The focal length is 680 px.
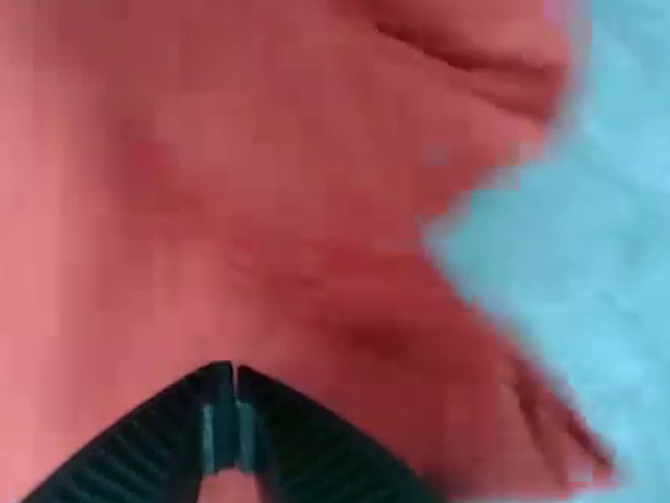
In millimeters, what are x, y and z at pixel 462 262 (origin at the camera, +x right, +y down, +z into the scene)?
(30, 3, 165)

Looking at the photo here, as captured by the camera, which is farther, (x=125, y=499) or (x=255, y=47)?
(x=255, y=47)

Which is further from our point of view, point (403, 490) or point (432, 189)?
point (432, 189)

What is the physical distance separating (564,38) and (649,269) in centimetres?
6.5

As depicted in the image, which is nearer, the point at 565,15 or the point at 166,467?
the point at 166,467

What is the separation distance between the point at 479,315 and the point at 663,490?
0.102m

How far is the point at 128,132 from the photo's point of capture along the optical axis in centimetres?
14.0

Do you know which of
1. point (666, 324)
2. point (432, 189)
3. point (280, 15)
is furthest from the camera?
point (666, 324)

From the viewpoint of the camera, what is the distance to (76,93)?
0.134 meters

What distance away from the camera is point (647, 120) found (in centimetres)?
15.5

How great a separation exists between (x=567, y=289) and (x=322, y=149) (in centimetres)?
7.4

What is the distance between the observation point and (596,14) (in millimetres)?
142

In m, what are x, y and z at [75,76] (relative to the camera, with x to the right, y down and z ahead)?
(-0.052, -0.035, 0.133)

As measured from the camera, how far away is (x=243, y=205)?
0.479 ft

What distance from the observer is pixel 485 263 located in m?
0.168

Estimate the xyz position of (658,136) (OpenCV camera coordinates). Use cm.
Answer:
(7.0, -2.5, 15.7)

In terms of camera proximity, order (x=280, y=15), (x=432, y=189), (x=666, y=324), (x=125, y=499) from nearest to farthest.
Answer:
(x=125, y=499) < (x=280, y=15) < (x=432, y=189) < (x=666, y=324)

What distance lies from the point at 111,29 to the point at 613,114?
0.346ft

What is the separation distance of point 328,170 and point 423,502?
2.90 inches

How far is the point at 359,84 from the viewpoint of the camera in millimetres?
142

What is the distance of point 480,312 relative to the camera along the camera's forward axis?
0.554ft

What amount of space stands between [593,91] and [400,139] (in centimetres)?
4.1

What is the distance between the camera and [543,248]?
0.553 ft
